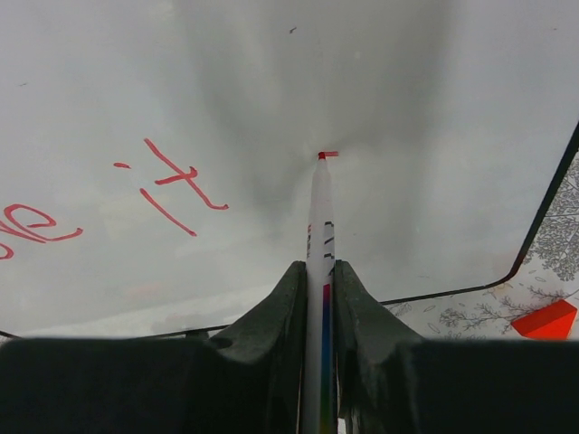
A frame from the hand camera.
For this image, is the spot at (537, 120) less than 100 mm away from the camera? (yes/no) No.
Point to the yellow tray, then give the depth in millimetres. I can't answer that: there isn't a yellow tray in the photo.
Give the pixel coordinates of a whiteboard. (405, 81)
Is the spot at (161, 215) farther from the camera than the white marker @ (320, 212)? (yes/no) Yes.
